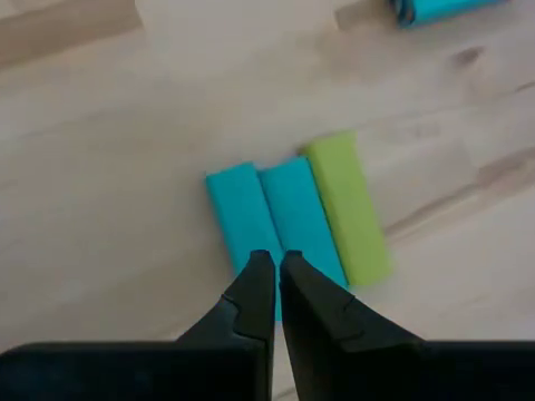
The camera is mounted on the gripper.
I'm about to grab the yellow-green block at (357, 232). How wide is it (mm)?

The yellow-green block at (357, 232) is approximately 23 mm in width.

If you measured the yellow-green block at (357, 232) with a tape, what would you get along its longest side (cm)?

Tip to tip, the yellow-green block at (357, 232) measures about 7.5 cm.

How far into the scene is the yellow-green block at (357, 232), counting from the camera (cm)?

The z-distance from the camera to the yellow-green block at (357, 232) is 17.8 cm.

